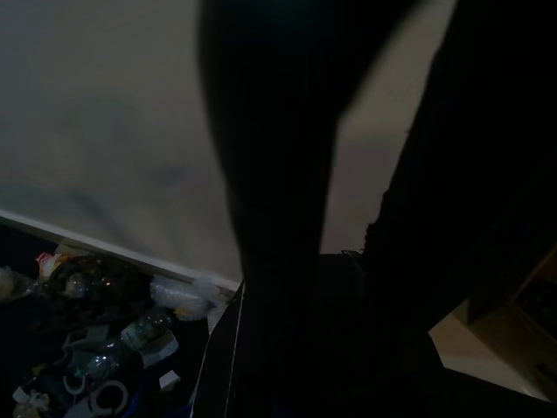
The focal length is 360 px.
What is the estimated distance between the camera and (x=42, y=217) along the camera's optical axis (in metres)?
0.444

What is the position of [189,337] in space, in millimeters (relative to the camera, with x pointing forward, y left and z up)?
(412, 102, -148)

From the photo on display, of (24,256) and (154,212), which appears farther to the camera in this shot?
(24,256)

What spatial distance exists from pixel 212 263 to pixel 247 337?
0.314 metres

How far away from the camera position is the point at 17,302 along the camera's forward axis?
0.455 meters

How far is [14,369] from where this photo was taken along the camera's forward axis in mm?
409

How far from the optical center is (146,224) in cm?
35.0

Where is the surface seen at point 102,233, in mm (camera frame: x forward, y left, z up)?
(412, 202, -28)

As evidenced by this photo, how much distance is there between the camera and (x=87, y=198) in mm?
344

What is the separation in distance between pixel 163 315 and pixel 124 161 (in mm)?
220

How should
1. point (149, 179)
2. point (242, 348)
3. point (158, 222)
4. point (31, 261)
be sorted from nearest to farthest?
point (242, 348) → point (149, 179) → point (158, 222) → point (31, 261)

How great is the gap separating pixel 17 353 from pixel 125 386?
0.143 meters

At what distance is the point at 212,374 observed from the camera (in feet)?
0.216

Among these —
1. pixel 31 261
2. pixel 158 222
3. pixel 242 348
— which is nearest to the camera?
pixel 242 348

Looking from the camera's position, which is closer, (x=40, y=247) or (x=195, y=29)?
(x=195, y=29)

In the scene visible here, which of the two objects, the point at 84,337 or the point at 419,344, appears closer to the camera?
the point at 419,344

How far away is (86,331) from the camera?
1.352 ft

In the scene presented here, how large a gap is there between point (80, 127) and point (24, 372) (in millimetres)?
324

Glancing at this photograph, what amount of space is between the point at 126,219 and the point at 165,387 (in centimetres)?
18.7

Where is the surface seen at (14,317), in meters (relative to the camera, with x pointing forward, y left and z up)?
(0.443, 0.325, -0.134)

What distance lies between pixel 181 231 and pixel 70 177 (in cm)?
10.8

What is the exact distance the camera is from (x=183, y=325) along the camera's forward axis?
41.9 centimetres

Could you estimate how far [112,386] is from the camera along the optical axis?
38.7 cm
